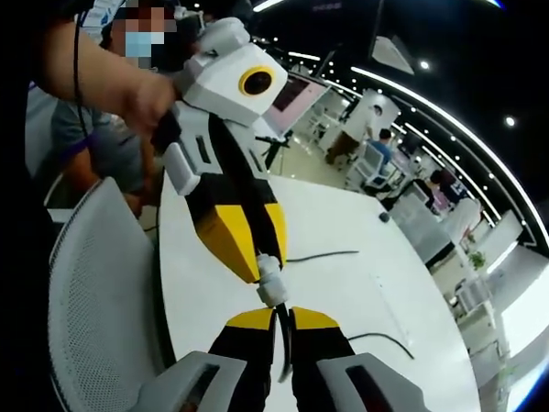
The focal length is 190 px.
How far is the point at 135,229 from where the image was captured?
27.5cm

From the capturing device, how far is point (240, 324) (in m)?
0.078

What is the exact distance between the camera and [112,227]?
0.205 m

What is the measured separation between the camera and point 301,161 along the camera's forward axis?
10.314 feet

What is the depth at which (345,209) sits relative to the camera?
0.806 meters

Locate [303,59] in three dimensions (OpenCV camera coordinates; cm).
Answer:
(84.3, -429.0, 442.0)

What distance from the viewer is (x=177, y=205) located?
416 millimetres

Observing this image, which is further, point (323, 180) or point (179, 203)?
point (323, 180)

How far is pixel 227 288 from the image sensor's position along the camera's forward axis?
329 millimetres

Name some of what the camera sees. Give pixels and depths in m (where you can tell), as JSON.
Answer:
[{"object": "cable", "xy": [286, 334]}, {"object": "gland", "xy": [269, 283], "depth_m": 0.111}]

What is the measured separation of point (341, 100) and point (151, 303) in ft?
19.648

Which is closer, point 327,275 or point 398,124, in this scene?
point 327,275

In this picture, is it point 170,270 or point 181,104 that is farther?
point 170,270

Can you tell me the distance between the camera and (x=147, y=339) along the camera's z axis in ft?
0.644

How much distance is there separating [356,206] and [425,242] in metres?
0.573

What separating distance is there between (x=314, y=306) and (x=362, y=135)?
341.6 cm

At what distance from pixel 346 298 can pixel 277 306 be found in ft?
1.353

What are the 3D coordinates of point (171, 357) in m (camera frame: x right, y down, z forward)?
(-0.167, 0.241, 0.207)
